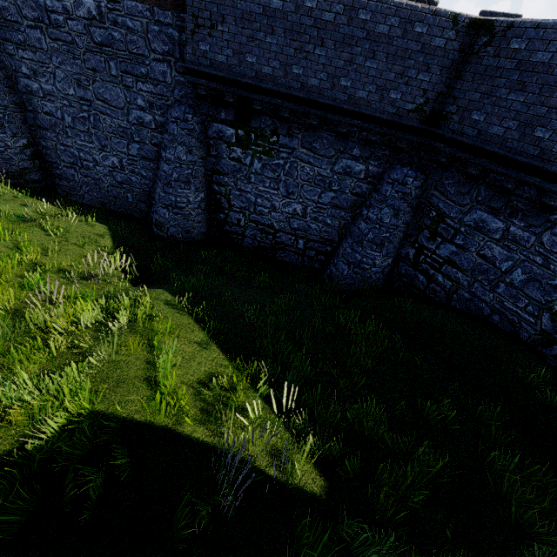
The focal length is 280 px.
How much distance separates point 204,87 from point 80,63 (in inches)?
204

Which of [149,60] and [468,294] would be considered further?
[149,60]

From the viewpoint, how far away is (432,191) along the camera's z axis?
9.27 meters

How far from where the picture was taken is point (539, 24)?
6184 millimetres

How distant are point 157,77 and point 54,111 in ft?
17.5

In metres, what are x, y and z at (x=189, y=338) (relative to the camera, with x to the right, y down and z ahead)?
(-2.07, 1.38, 6.46)

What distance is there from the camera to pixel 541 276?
7.30m

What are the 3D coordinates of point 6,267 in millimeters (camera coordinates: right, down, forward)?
(-7229, -289, 7402)

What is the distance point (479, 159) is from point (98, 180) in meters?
15.1

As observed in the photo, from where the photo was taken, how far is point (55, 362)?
16.8 feet

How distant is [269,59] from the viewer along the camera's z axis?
8.54 m

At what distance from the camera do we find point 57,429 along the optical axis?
386cm

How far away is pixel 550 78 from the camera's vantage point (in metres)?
6.19

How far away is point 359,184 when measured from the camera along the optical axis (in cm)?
1035

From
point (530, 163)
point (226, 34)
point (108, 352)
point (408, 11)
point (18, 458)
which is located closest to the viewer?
point (18, 458)

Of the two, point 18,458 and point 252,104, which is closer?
point 18,458

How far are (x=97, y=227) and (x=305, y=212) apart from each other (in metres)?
8.65

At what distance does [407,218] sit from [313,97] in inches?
197

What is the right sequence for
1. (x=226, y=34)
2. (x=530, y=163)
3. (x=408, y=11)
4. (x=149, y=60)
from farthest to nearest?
(x=149, y=60)
(x=226, y=34)
(x=408, y=11)
(x=530, y=163)

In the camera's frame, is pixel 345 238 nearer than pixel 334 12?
No

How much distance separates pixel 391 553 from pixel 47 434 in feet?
16.3

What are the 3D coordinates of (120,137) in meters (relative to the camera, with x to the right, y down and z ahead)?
(-6.62, -5.89, 11.67)

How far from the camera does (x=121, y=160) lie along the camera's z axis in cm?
1225
